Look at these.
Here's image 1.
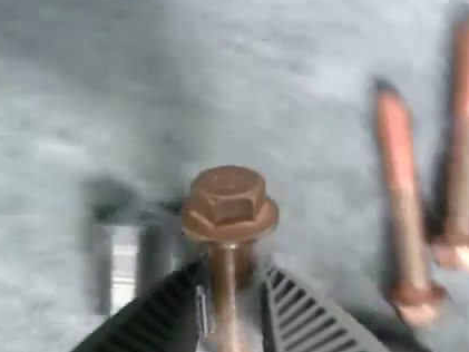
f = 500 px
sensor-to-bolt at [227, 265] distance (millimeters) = 115
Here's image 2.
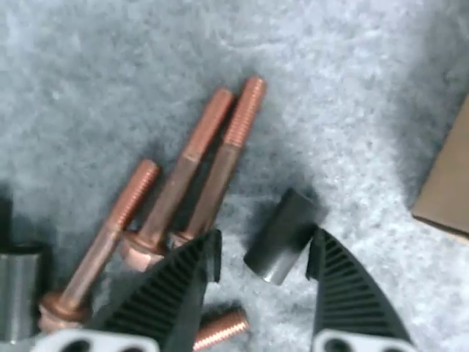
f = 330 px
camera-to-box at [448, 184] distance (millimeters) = 124
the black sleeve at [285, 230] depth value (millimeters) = 125
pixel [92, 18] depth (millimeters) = 132
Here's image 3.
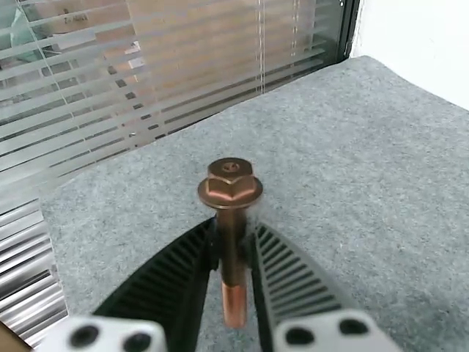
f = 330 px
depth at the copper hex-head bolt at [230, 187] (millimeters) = 113
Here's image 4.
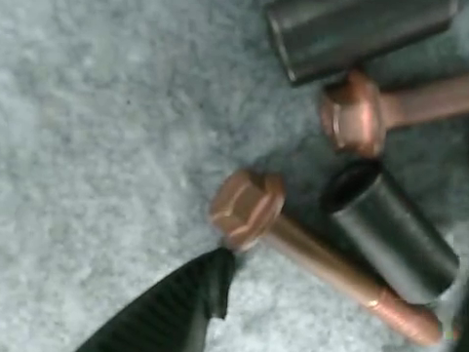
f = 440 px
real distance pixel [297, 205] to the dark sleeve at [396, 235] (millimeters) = 23
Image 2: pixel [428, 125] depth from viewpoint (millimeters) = 133
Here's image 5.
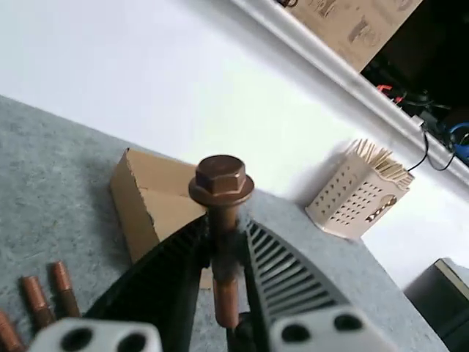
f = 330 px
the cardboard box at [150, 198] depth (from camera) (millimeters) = 408
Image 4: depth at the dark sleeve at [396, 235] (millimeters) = 95
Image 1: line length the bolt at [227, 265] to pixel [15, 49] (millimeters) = 91
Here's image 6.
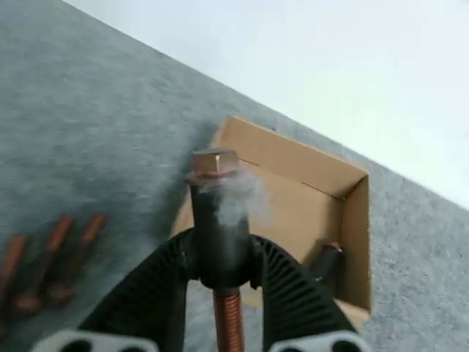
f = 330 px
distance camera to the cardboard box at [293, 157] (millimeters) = 345
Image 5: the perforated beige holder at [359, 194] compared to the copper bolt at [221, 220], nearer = copper bolt
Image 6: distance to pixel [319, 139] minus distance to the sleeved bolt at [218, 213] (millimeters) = 326
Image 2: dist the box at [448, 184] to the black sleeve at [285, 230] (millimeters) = 63
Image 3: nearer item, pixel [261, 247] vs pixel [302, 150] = pixel [261, 247]
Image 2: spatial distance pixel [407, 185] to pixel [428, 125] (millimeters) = 25
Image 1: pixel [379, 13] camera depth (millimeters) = 150
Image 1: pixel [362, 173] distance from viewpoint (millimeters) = 162
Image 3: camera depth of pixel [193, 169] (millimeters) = 446
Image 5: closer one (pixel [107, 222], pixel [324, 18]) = pixel [107, 222]
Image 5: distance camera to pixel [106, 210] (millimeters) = 343
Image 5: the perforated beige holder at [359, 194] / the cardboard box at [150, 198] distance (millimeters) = 442
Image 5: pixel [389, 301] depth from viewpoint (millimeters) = 598
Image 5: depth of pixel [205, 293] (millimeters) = 334
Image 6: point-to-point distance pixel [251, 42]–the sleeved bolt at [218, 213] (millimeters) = 333
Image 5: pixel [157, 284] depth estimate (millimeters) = 93
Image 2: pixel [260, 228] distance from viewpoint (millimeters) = 138
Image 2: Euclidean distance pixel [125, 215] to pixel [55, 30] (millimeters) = 79
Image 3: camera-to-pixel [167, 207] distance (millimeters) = 405
